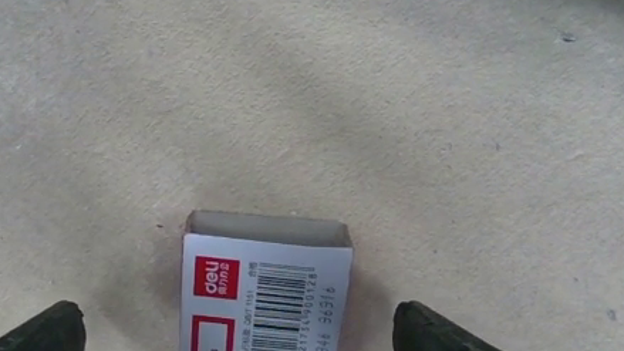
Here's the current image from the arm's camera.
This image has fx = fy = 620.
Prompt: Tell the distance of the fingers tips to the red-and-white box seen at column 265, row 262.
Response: 1.9 cm.

